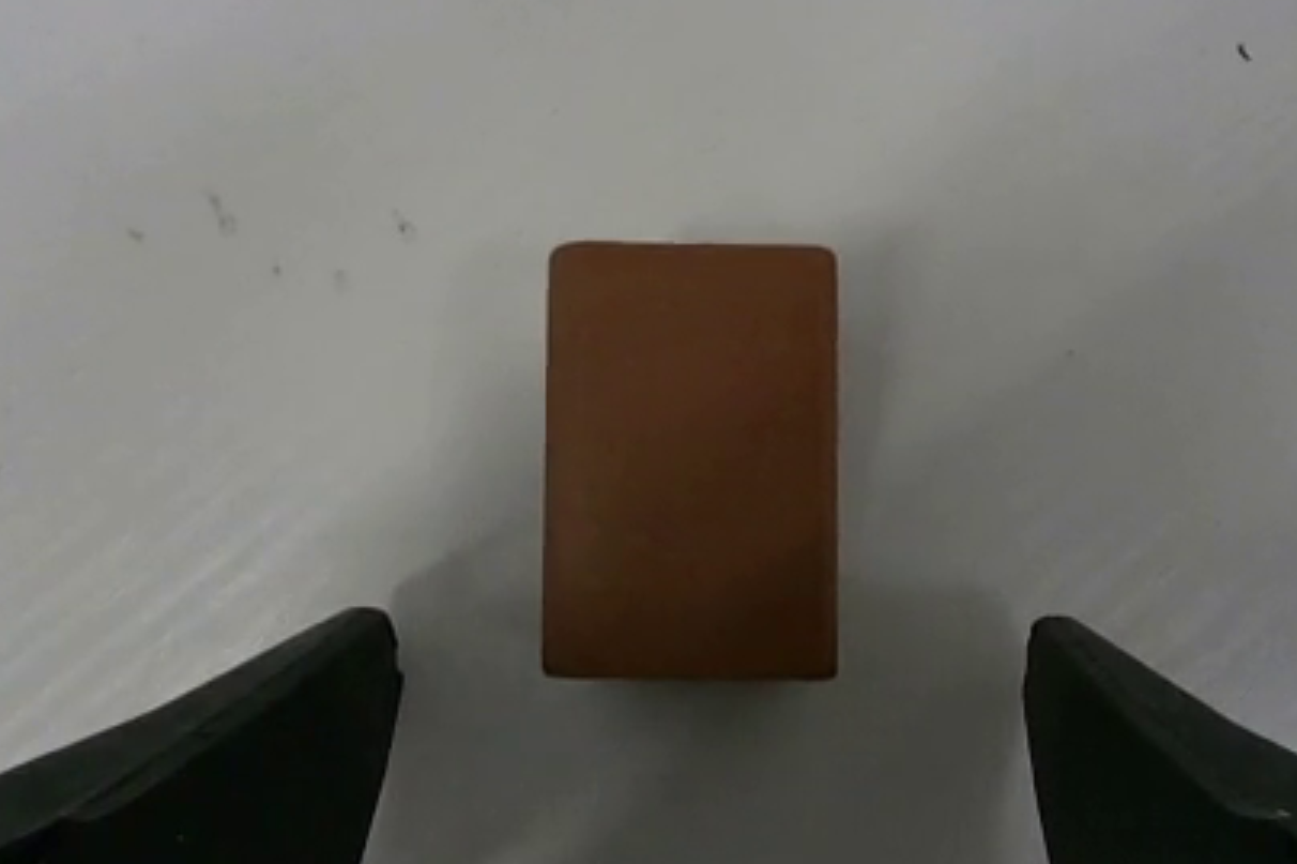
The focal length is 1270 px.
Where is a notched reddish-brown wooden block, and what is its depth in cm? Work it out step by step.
Pixel: (695, 351)
Edge pixels: (690, 245), (690, 676)
Size in pixels = 676 - 245 = 431 px
True size: about 4.4 cm
Distance = focal length * true size / size in pixels = 1270 * 4.4 / 431 = 13.0 cm
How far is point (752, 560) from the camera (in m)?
0.128
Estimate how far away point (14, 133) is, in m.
0.156
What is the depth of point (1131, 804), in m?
0.108
